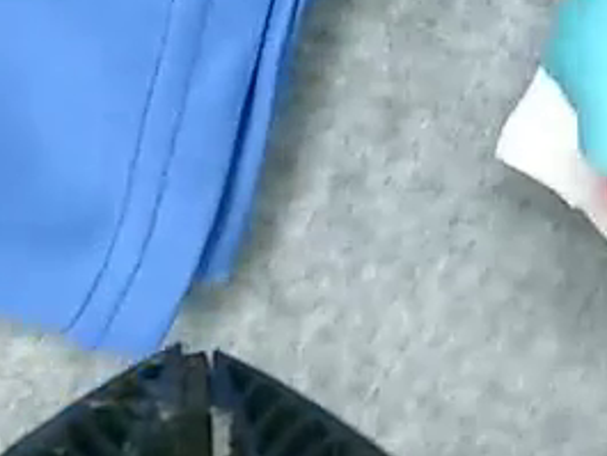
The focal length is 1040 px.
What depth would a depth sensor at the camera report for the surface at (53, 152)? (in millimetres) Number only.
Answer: 198
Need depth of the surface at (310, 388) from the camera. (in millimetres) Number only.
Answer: 219
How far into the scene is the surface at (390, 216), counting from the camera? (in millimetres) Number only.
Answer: 208
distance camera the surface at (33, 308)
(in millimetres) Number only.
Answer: 207
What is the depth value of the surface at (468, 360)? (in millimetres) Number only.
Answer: 220
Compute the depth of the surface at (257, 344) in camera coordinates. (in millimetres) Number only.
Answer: 214
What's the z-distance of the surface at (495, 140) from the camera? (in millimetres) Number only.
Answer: 205
